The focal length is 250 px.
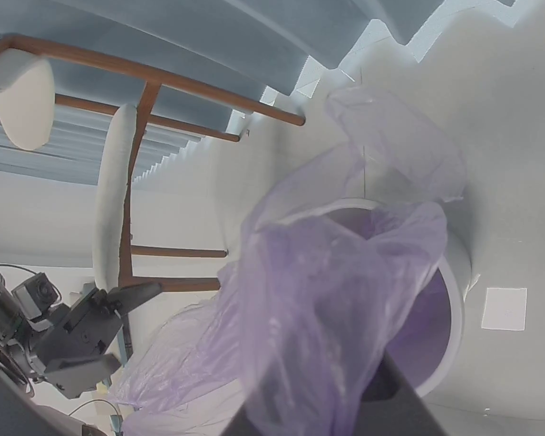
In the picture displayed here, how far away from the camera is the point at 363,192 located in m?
0.49

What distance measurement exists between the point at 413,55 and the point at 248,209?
25.42 inches

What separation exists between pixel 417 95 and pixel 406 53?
0.10 metres

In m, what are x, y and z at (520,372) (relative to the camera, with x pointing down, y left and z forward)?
(0.279, -0.372, 0.238)

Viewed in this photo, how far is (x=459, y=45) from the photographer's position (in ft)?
0.97

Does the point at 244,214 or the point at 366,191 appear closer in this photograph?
the point at 366,191

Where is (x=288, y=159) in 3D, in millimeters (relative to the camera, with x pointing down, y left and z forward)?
(-163, -42, 683)

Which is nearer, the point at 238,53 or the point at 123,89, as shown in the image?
the point at 238,53

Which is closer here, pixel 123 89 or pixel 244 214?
pixel 123 89

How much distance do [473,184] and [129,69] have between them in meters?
0.63

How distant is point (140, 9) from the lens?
0.35 meters

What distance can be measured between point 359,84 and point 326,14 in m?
0.17

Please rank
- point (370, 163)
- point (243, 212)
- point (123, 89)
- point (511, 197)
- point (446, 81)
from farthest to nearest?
point (243, 212) > point (123, 89) > point (370, 163) > point (446, 81) > point (511, 197)

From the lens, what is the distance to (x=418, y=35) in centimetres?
35.5

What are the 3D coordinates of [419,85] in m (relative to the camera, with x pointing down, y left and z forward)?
(-0.254, -0.275, 0.370)

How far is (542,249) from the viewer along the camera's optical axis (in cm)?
22.6

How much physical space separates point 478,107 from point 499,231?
215mm

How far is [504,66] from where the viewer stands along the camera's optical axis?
0.782 ft

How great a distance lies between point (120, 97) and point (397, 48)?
754mm

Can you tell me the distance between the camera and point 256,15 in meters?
0.36

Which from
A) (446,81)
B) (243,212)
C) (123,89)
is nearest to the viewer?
(446,81)

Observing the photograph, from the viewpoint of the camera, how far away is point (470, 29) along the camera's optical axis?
26.9 centimetres

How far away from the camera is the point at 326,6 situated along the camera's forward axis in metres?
0.37
